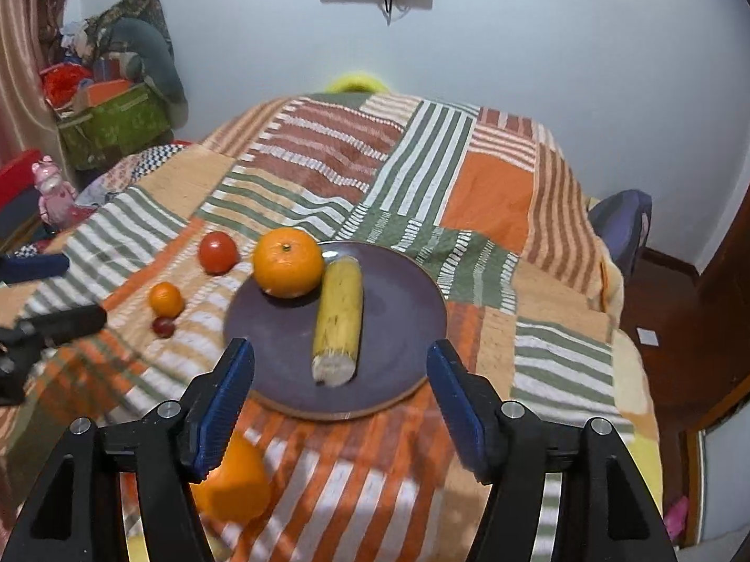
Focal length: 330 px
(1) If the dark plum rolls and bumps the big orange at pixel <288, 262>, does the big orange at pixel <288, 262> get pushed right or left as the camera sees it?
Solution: right
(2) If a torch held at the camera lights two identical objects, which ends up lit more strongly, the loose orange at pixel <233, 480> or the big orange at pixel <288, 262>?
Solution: the loose orange
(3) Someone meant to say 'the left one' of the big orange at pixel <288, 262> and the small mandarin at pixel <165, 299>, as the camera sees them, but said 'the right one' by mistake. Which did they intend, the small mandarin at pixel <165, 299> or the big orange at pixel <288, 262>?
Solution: the small mandarin
